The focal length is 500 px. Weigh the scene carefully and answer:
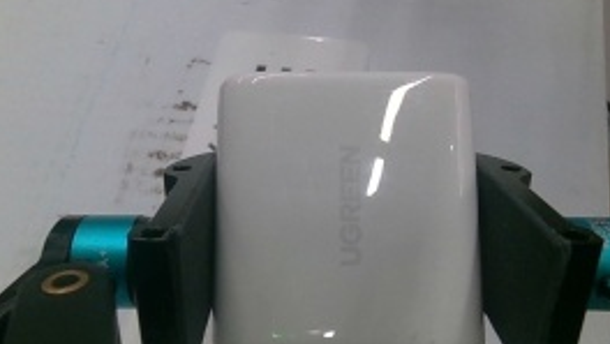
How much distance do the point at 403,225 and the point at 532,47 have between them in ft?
0.841

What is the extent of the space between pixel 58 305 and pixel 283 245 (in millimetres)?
38

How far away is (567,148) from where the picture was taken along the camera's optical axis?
269 mm

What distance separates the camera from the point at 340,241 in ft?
0.290

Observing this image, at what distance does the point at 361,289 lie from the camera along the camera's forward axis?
88 mm

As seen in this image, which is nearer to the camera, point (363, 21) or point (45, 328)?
point (45, 328)

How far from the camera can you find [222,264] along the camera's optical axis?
92 mm

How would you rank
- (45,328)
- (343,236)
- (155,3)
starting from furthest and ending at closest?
(155,3), (343,236), (45,328)

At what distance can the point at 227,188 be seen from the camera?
0.302 ft

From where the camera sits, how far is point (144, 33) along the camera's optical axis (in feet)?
1.088

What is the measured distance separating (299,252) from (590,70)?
0.879ft

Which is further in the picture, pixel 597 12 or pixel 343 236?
pixel 597 12

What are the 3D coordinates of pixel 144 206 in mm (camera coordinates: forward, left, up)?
(277, 89, -19)

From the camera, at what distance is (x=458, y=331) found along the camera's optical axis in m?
0.086

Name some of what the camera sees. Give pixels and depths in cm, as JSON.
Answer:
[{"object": "charger", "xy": [345, 227], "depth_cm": 8.8}]

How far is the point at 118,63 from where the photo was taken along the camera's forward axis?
0.323 metres

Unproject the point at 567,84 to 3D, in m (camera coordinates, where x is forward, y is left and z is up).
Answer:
(0.286, -0.148, 0.049)

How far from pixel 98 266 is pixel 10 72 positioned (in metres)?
0.314
